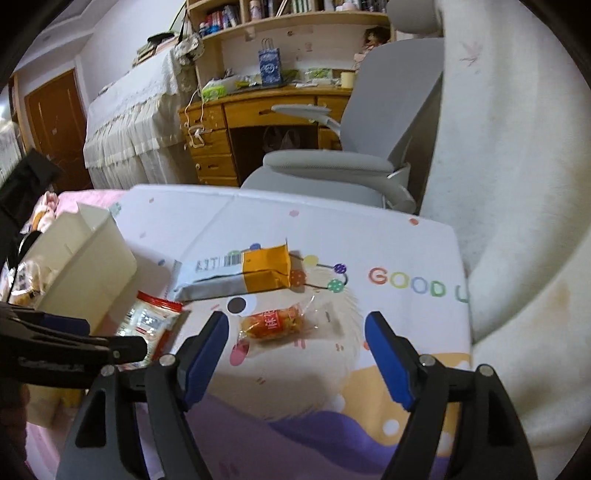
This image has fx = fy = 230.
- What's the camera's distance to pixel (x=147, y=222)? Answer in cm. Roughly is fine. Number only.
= 31
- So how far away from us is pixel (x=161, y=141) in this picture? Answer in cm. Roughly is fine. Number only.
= 109
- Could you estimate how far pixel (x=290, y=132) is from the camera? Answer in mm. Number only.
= 1312
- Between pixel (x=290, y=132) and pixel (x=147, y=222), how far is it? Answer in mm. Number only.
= 1259
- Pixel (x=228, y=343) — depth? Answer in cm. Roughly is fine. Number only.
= 17
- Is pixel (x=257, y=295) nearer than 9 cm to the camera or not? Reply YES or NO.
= NO
